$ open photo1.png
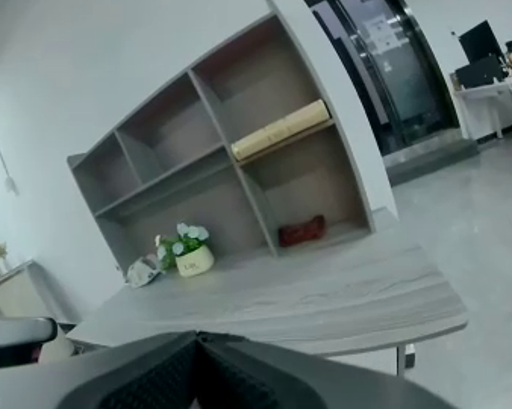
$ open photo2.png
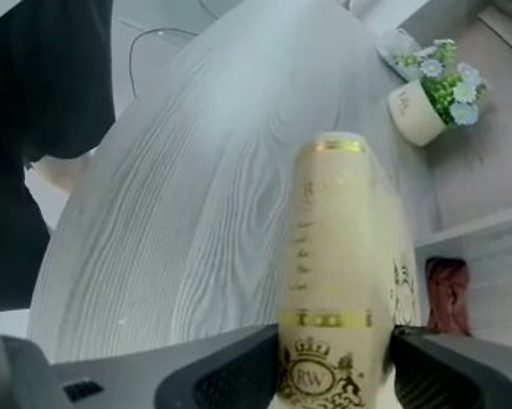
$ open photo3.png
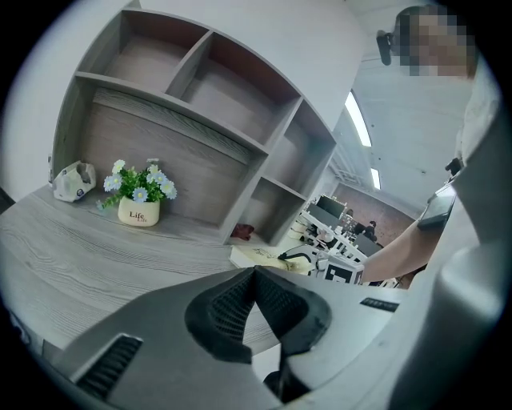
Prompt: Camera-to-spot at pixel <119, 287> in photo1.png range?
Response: 105.5 cm

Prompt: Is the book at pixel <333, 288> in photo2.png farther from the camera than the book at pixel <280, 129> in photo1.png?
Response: no

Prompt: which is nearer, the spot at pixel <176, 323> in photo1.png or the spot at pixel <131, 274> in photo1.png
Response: the spot at pixel <176, 323> in photo1.png

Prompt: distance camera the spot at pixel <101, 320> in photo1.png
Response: 60.3 cm

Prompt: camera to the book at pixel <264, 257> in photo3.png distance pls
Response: 30.5 cm

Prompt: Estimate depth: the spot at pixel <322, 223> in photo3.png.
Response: 245.1 cm

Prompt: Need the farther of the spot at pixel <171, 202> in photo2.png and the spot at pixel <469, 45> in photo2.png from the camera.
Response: the spot at pixel <469, 45> in photo2.png

